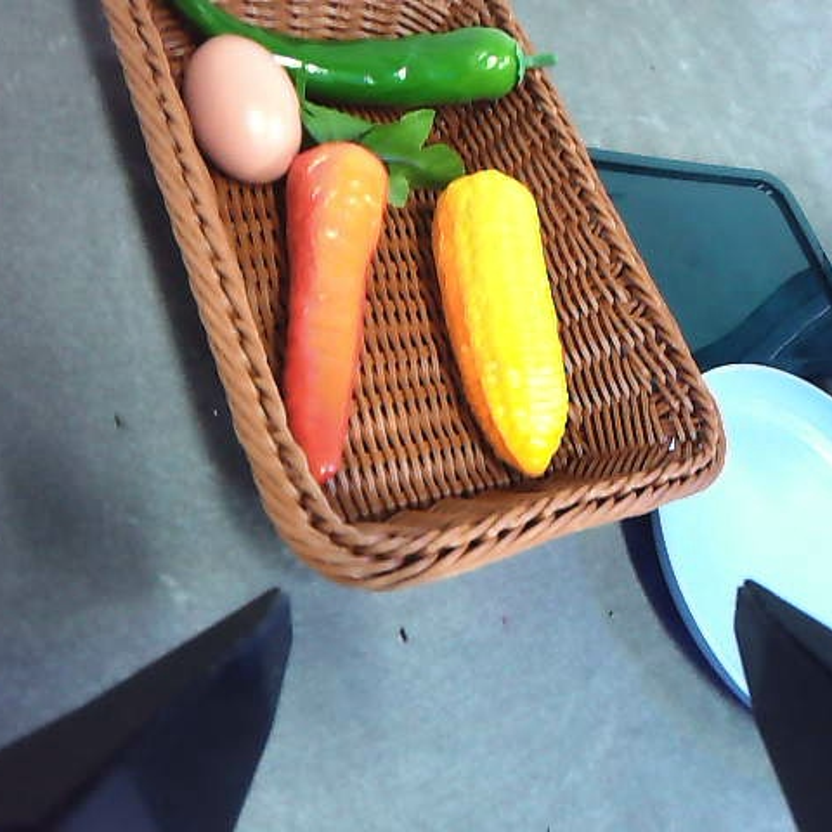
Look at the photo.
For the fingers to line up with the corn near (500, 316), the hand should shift 0.3 inches to the left.
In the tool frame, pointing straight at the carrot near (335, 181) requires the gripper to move up.
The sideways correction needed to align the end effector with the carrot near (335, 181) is 2.8 inches to the left.
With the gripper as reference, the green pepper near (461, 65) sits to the left.
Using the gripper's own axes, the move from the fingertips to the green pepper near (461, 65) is 1.0 inches to the left, 3.8 inches up and 11.7 inches forward.
